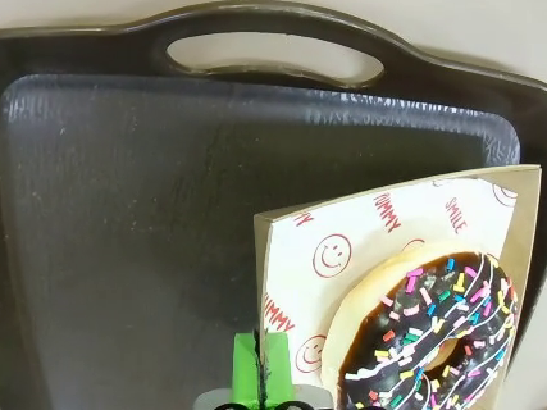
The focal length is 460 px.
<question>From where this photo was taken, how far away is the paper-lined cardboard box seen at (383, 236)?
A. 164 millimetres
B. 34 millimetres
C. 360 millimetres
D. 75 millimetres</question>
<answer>A</answer>
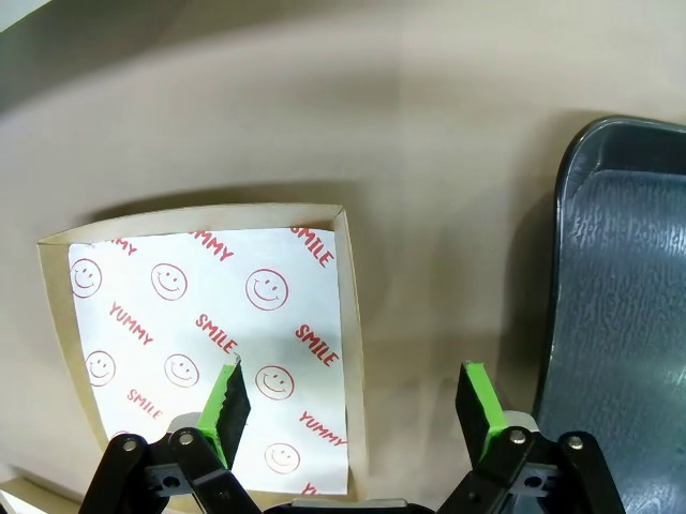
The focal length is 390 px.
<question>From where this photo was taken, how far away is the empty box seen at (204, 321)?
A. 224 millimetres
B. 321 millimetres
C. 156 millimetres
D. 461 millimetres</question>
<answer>C</answer>
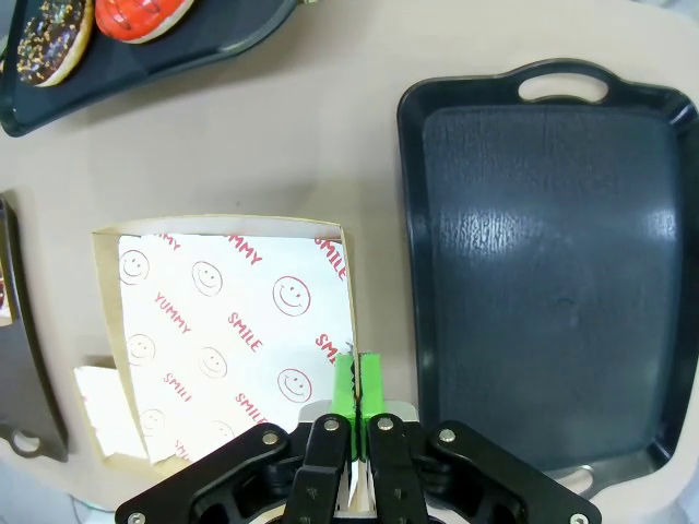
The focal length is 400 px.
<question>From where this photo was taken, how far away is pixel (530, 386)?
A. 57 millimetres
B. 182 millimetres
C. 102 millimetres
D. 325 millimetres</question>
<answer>D</answer>
